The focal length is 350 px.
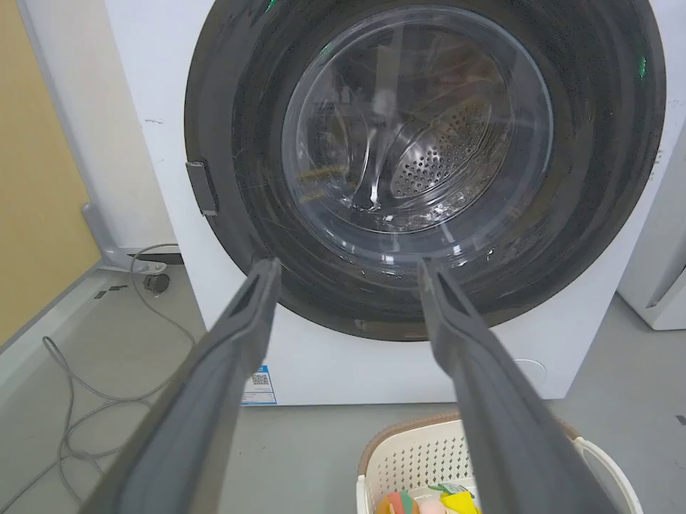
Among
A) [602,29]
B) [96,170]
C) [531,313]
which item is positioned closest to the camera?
[602,29]

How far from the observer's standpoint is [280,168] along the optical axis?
407 millimetres

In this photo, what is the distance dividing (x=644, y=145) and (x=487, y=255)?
0.199 meters

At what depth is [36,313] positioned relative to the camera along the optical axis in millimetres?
839

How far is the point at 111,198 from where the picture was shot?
1016mm

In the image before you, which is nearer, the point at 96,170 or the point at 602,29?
the point at 602,29

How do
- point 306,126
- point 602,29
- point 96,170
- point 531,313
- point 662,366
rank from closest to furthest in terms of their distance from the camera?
point 602,29 → point 306,126 → point 531,313 → point 662,366 → point 96,170

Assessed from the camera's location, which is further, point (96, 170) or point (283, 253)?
point (96, 170)

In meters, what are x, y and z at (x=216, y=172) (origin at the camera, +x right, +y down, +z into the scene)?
(-0.136, -0.091, 0.374)

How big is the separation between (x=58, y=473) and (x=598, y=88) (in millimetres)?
959

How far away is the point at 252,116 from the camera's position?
1.175ft

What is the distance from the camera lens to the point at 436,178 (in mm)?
449

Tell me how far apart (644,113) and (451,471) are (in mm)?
524

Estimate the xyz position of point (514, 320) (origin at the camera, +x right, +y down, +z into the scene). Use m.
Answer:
(0.255, 0.096, 0.514)

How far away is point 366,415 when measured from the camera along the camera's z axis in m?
0.640

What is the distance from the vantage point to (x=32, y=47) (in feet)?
2.592

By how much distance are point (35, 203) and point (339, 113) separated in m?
0.852

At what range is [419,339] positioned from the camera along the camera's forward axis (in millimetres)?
479

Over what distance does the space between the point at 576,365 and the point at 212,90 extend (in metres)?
0.664

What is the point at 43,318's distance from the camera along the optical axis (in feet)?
2.885

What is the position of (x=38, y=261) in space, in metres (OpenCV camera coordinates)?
(-0.739, 0.012, 0.845)

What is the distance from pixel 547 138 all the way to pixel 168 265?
1102 mm
